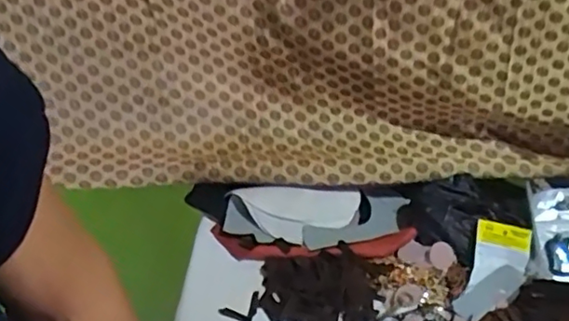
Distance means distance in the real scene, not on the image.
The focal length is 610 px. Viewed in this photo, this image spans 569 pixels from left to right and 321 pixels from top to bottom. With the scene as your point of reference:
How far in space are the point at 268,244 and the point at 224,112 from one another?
222 millimetres

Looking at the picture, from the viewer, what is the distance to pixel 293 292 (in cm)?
75.0

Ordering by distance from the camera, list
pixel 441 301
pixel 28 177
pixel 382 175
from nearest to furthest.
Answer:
pixel 28 177, pixel 441 301, pixel 382 175

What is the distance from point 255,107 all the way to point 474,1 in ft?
1.121

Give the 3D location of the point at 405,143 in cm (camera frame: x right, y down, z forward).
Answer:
(18.4, -2.6, 92.1)

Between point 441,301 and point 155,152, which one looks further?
point 155,152

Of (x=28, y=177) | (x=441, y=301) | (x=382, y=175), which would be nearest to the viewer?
(x=28, y=177)

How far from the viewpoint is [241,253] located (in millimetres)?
814

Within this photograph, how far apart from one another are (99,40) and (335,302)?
0.485 m

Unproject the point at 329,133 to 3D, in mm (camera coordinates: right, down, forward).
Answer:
(68, -40, 921)

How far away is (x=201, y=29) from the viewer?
84.8 centimetres

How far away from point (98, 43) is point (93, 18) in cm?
3.4

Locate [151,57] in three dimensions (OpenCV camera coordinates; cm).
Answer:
(-19.0, -14.7, 88.2)

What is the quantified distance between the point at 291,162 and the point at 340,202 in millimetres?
92

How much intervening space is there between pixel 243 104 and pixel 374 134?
205 mm

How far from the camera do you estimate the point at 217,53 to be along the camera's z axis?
872mm

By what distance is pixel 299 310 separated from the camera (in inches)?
29.16

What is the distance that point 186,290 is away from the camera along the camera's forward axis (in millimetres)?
770

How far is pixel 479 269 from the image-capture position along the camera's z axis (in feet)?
2.478

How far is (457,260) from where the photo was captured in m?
0.771

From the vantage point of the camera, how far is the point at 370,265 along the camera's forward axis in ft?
2.609

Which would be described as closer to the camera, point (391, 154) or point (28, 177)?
point (28, 177)
